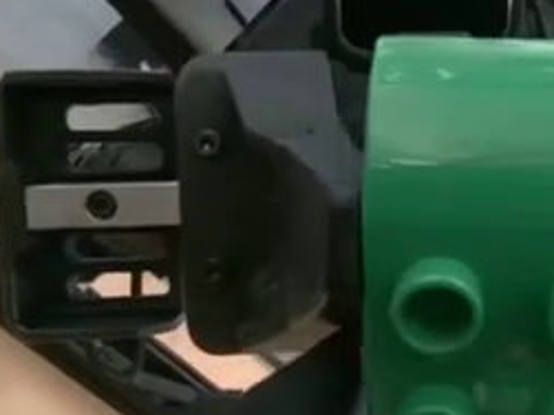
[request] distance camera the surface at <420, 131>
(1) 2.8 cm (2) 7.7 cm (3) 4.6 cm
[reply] (2) 7.7 cm
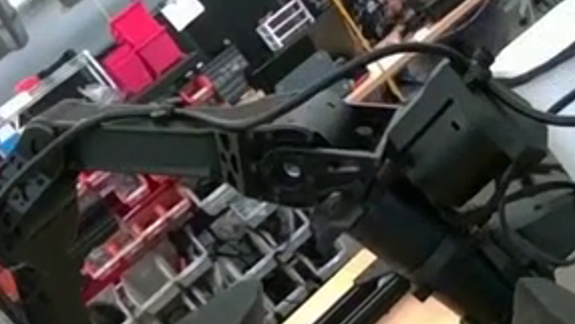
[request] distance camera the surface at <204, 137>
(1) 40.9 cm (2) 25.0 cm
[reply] (1) 40.9 cm
